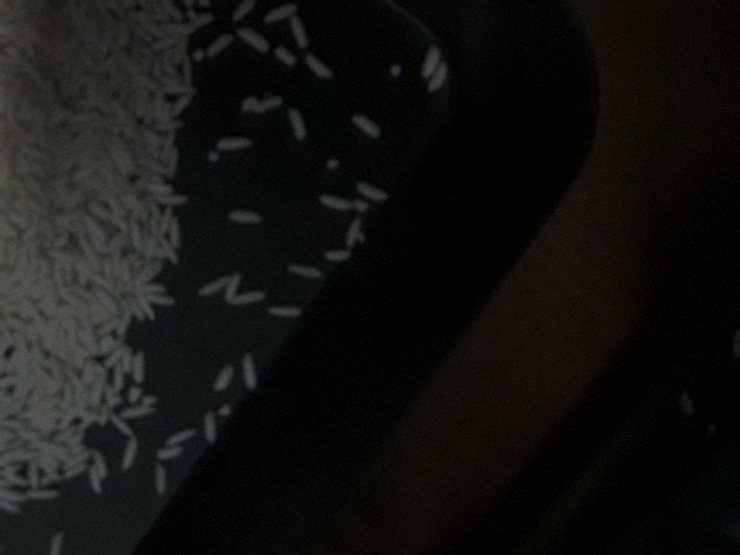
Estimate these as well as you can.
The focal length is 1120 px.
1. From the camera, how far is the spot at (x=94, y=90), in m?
0.204 meters
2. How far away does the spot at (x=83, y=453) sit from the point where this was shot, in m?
0.220 meters
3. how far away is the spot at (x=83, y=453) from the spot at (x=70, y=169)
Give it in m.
0.058 meters
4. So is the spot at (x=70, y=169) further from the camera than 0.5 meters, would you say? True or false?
False
